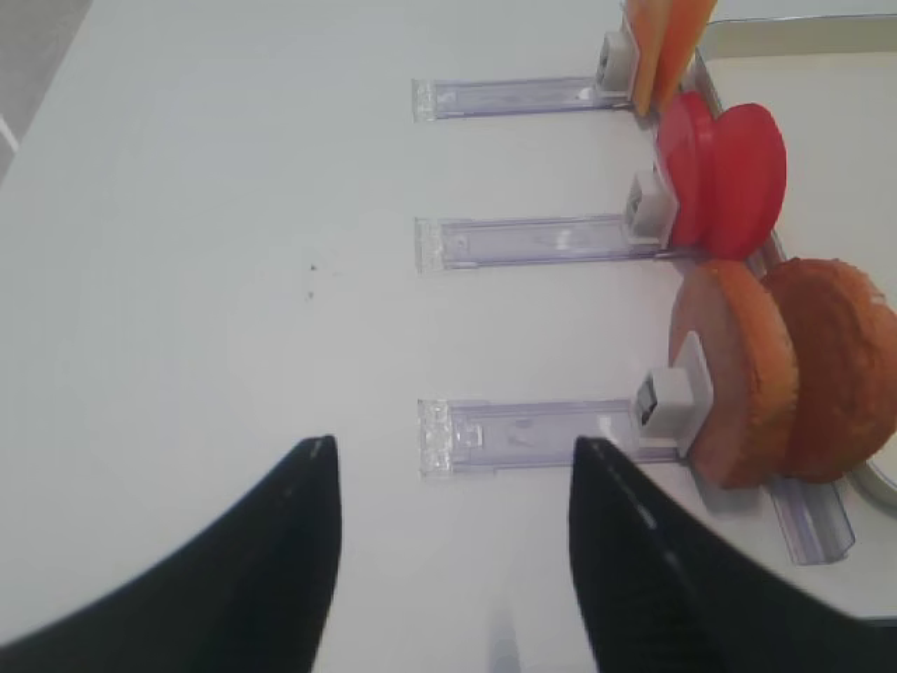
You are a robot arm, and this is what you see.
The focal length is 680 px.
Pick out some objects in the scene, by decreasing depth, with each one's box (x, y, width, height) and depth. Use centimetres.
clear plastic strip: [412, 77, 219, 45]; 50.3 cm
white tray: [695, 15, 202, 602]; 49.2 cm
clear plastic strip: [415, 215, 279, 58]; 42.0 cm
red toy tomato: [657, 93, 129, 166]; 36.0 cm
clear plastic strip: [419, 400, 436, 165]; 34.3 cm
brown toy bread: [764, 259, 133, 223]; 26.6 cm
brown toy bread: [669, 261, 128, 227]; 25.4 cm

